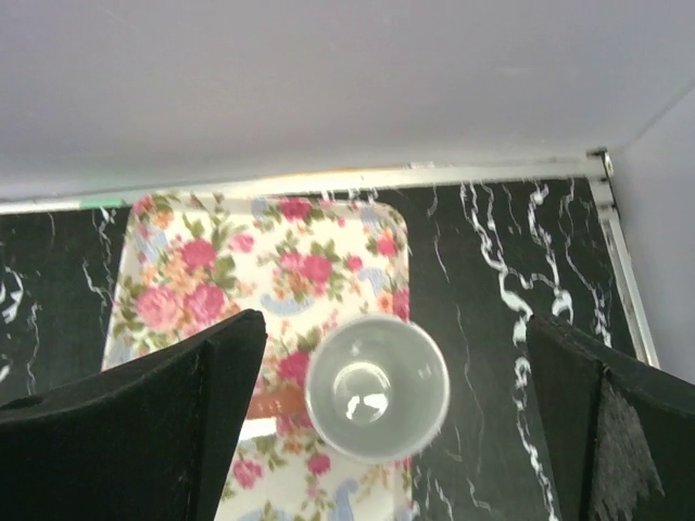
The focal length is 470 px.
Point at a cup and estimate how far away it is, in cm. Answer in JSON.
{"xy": [377, 382], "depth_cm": 35.3}
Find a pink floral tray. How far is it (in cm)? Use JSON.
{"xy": [300, 259], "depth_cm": 37.9}
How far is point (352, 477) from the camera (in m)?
0.339
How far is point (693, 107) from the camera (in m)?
0.390
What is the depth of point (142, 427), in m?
0.082
